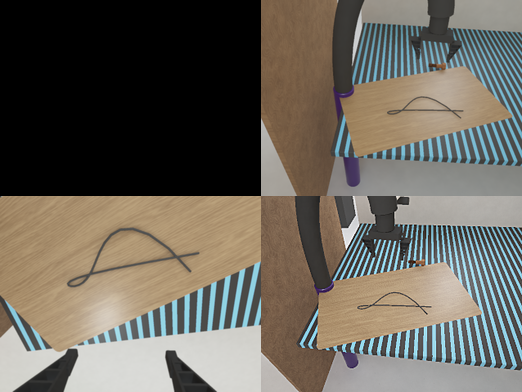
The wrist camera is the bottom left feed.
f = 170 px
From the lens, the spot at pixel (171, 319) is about 47 centimetres away.
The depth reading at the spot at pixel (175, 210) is 35 centimetres.
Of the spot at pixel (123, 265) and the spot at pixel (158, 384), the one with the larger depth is the spot at pixel (158, 384).
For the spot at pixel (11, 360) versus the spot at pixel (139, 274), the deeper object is the spot at pixel (11, 360).
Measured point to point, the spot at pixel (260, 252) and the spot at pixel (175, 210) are 22 centimetres apart.
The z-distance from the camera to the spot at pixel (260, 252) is 39 centimetres.
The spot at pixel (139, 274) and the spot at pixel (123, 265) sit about 5 centimetres from each other.
